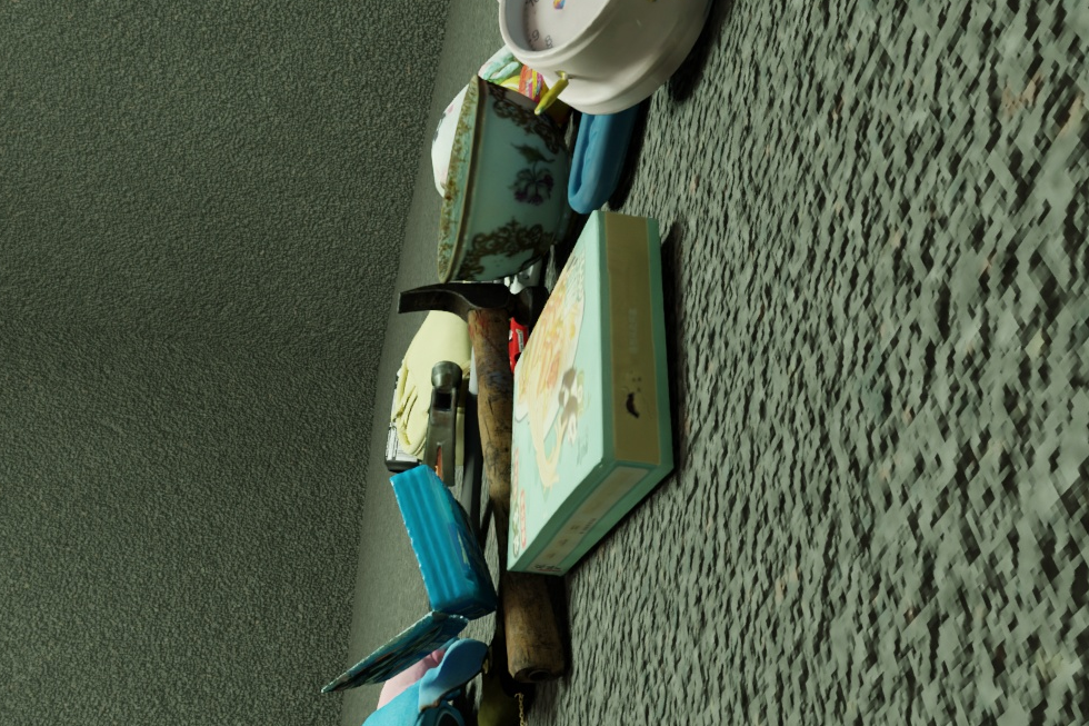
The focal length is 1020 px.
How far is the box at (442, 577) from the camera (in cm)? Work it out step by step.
Opposite edges: (422, 464), (349, 689)
Actual span ≈ 17.2 cm
Span in pixels = √((422 − 349)² + (689 − 464)²) = 237 px
Depth = focal length × actual span ÷ span in pixels = 1020 × 17.2 ÷ 237 = 74.0 cm
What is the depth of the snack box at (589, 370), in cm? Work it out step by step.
Opposite edges: (596, 211), (585, 554)
Actual span ≈ 19.6 cm
Span in pixels = √((596 − 585)² + (554 − 211)²) = 343 px
Depth = focal length × actual span ÷ span in pixels = 1020 × 19.6 ÷ 343 = 58.3 cm
